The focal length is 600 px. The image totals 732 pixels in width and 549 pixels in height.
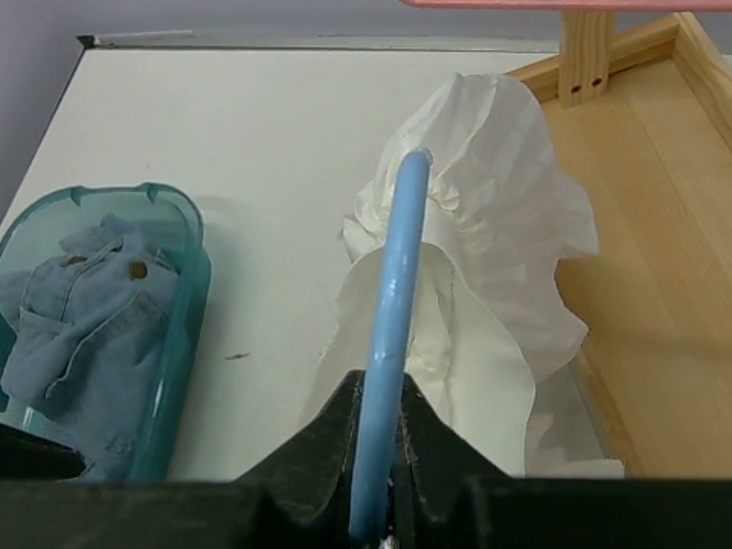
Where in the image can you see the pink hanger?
[627, 2]

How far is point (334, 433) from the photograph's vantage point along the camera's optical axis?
0.324 ft

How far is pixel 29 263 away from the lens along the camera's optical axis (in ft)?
2.219

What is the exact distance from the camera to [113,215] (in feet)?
2.207

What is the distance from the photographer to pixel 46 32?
906 mm

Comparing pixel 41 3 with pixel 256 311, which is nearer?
pixel 256 311

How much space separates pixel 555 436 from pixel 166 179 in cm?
54.7

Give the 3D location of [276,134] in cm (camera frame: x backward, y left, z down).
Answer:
(-74.4, 10.9, -17.0)

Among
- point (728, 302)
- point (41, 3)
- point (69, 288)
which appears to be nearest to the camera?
point (728, 302)

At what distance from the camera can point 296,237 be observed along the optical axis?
2.203ft

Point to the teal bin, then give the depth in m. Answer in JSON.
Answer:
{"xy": [185, 287], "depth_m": 0.598}

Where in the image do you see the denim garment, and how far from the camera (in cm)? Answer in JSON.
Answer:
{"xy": [70, 317], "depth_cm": 55.5}

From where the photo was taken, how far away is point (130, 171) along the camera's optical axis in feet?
2.559

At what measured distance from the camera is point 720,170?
1.873 feet

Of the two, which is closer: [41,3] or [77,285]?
[77,285]

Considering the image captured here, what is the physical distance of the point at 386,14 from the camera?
2.491 feet

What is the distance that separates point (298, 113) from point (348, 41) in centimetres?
12.4

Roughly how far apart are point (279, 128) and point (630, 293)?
1.470 ft

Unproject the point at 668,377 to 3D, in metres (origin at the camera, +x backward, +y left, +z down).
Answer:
(-0.503, -0.260, 0.088)

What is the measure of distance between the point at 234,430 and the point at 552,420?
1.002ft
